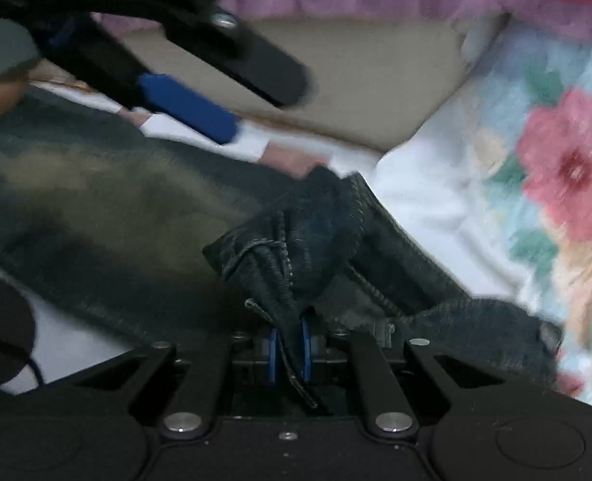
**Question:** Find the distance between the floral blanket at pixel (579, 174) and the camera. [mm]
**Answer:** 289mm

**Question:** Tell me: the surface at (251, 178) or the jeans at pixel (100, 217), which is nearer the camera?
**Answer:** the jeans at pixel (100, 217)

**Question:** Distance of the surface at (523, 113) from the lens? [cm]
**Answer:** 30.1cm

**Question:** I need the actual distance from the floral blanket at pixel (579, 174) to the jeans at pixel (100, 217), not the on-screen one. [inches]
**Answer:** 17.5in

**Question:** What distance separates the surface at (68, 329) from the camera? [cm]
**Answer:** 16.5cm

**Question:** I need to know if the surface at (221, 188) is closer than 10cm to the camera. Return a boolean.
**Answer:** false

